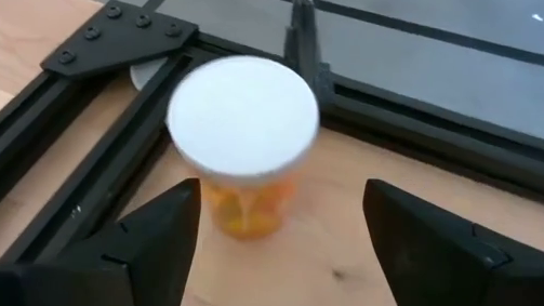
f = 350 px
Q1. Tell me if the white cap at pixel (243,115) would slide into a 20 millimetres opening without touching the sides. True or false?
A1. false

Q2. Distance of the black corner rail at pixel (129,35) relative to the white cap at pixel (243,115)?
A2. 118 millimetres

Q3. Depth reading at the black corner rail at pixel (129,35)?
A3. 193 millimetres

